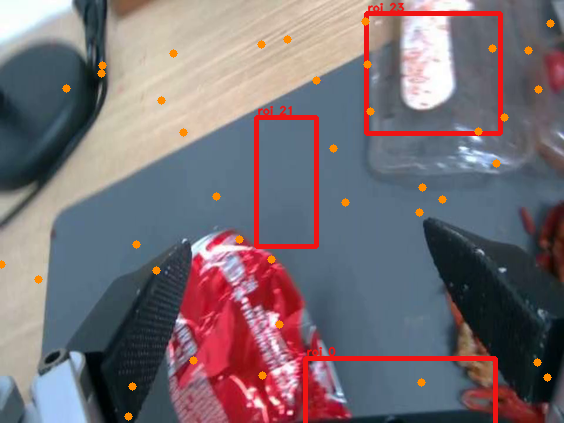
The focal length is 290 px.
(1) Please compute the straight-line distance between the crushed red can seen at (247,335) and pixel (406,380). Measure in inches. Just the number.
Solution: 4.0
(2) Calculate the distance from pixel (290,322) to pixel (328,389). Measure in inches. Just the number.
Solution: 1.3
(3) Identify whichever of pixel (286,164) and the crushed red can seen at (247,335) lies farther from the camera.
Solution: pixel (286,164)
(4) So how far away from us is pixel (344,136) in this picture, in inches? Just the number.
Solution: 9.9
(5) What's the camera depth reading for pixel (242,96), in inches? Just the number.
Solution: 11.7
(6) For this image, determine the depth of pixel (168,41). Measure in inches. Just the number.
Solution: 14.0
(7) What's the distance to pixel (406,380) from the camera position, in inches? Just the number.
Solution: 7.0
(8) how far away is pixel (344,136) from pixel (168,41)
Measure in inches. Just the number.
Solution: 9.7
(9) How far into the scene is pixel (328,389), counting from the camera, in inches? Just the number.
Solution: 6.1
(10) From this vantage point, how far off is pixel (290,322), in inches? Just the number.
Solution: 6.5
